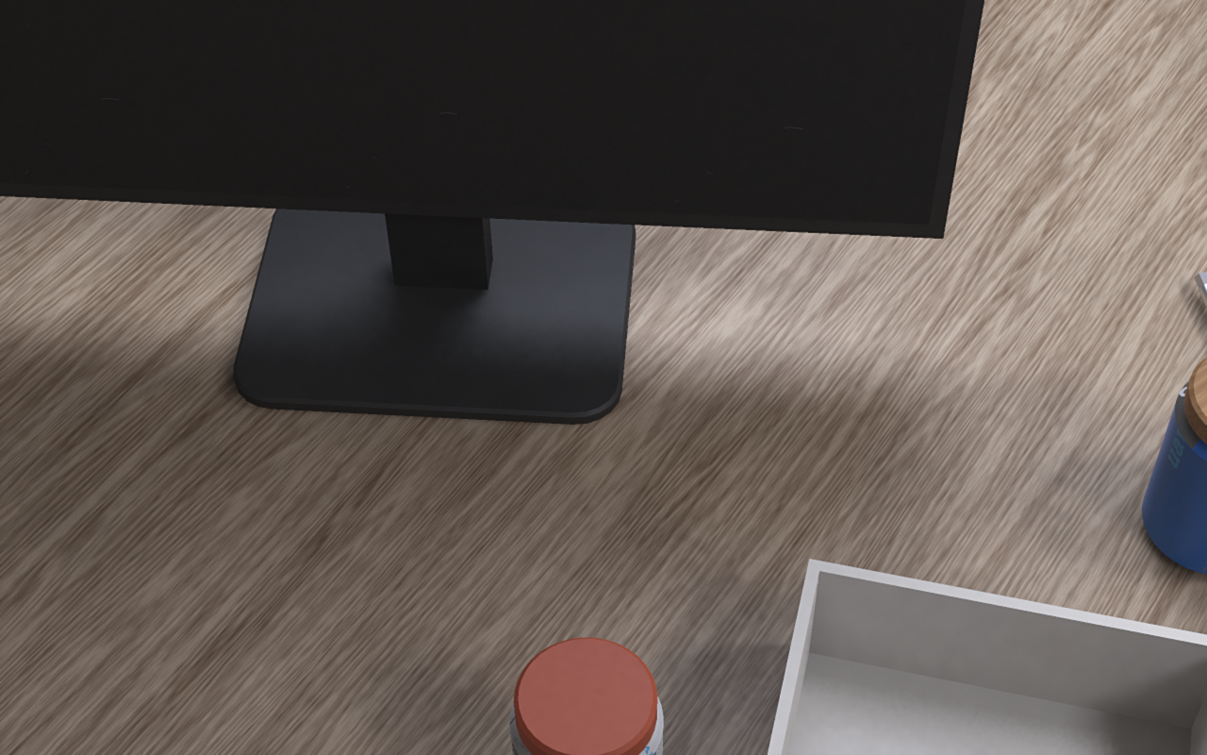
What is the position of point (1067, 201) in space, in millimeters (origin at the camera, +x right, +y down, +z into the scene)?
(283, -107, 1182)

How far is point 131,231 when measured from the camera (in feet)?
3.856

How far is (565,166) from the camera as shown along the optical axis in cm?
103.3

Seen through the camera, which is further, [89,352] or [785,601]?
[89,352]

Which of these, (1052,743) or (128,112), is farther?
(128,112)

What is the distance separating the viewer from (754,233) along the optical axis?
3.831 feet

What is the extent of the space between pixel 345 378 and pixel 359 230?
116mm

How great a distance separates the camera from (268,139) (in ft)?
3.393

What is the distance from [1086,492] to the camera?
1.040 meters

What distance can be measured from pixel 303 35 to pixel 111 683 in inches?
13.36

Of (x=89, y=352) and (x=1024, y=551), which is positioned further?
(x=89, y=352)

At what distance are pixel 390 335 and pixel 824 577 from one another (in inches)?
12.40

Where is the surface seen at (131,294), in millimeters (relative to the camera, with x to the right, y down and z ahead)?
(-278, -49, 1141)

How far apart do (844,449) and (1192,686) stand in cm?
23.2

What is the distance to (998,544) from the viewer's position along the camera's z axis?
3.341ft

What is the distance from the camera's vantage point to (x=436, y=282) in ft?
3.693

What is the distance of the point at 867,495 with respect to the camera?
1040mm
